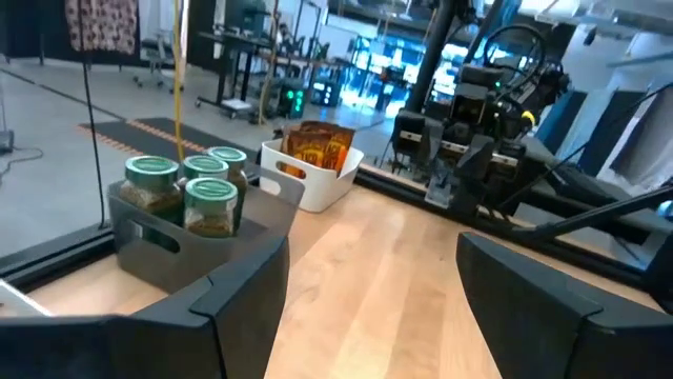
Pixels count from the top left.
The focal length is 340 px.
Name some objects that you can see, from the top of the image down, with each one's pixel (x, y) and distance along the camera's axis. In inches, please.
- black desk: [230, 41]; 163.4 in
- office chair: [159, 52]; 189.3 in
- office chair: [320, 52]; 194.9 in
- black desk: [337, 65]; 196.7 in
- black floor mat: [153, 136]; 116.5 in
- orange snack bag: [310, 147]; 22.2 in
- glass jar with green lid: [236, 158]; 15.4 in
- glass jar with green lid: [203, 165]; 13.6 in
- glass jar with green lid: [149, 185]; 12.0 in
- white plastic basket: [323, 188]; 21.8 in
- glass jar with green lid: [210, 203]; 11.4 in
- gray plastic bin: [266, 216]; 18.9 in

